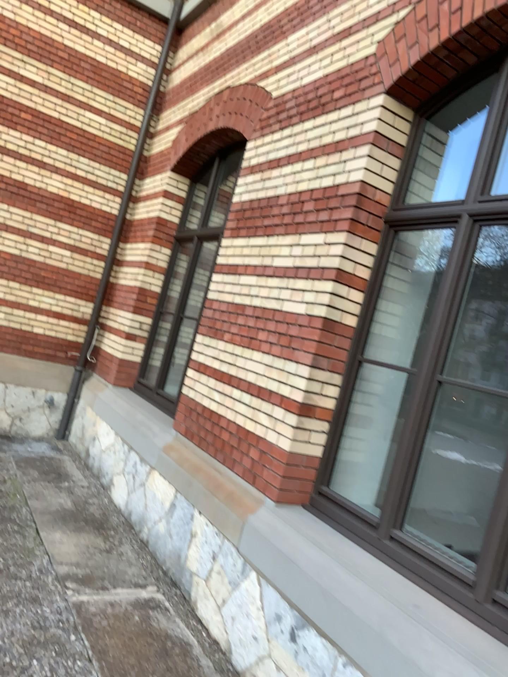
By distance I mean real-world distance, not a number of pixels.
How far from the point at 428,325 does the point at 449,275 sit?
10.5 inches

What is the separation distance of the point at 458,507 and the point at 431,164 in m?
2.94

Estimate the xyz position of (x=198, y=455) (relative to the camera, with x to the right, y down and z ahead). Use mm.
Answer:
(-381, 861, 3924)

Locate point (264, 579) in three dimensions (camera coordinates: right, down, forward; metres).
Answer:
(0.06, 1.26, 2.87)

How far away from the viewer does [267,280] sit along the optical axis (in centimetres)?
369

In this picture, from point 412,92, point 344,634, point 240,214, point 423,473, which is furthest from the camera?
point 423,473

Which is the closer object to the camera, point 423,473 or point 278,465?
point 278,465

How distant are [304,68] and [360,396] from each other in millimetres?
2343

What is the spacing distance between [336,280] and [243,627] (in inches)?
74.4

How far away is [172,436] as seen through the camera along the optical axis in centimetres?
446

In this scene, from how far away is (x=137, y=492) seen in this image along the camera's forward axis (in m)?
4.50

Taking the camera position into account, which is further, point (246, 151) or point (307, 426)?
point (246, 151)

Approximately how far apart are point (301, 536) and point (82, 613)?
1.29 meters

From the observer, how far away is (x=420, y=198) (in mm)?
3408

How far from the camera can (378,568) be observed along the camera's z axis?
251cm

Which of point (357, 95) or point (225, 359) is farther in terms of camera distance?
point (225, 359)

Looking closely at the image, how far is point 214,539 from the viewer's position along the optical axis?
3371 mm

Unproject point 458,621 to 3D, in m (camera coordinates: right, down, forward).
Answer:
(0.78, 1.11, 2.15)

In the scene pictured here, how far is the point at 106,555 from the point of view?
12.5ft

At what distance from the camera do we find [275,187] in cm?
388

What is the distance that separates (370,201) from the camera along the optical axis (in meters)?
3.14

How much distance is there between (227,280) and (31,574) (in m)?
2.28

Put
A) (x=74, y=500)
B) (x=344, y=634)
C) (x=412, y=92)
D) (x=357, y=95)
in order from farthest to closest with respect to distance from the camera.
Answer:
1. (x=74, y=500)
2. (x=357, y=95)
3. (x=412, y=92)
4. (x=344, y=634)
